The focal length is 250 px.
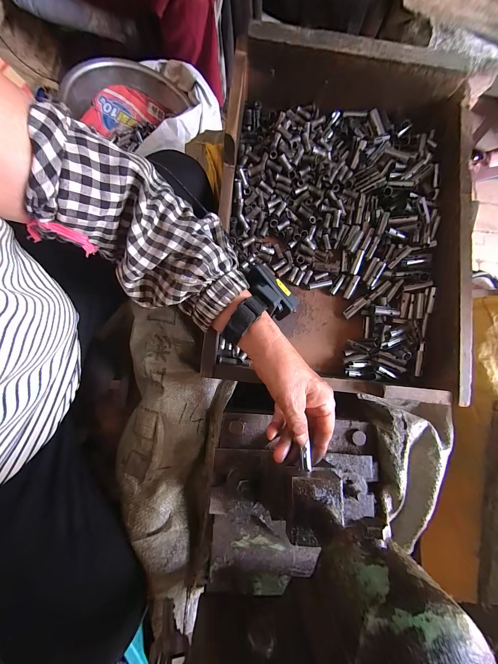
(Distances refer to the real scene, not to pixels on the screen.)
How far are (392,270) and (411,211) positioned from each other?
8.6 cm

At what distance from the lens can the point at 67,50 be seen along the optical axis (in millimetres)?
747

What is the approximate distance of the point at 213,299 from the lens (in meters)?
0.267

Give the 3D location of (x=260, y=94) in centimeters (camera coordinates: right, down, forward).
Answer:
(1.8, -37.8, 40.1)

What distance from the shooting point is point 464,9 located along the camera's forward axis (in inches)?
22.26

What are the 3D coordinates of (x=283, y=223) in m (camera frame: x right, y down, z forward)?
(0.054, -0.166, 0.387)

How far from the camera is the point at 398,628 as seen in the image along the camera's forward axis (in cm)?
10.5

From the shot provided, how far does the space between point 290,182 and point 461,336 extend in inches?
12.39

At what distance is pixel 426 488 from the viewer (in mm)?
324

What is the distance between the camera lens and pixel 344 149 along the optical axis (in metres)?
0.407

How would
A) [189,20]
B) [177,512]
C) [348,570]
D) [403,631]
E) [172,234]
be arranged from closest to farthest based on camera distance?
[403,631], [348,570], [172,234], [177,512], [189,20]

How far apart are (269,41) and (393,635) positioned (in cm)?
54.8

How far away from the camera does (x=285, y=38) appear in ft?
1.067

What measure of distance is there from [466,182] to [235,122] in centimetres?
31.9

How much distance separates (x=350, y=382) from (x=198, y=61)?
930mm

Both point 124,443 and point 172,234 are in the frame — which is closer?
point 172,234

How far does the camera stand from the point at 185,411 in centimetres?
35.5

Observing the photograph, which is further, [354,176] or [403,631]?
[354,176]

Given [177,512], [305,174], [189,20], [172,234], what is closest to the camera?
[172,234]

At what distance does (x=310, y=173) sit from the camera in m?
0.384

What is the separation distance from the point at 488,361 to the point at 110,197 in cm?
60.1

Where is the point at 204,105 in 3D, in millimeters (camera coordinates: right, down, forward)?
(-110, -555, 618)

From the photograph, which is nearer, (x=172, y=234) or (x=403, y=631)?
(x=403, y=631)
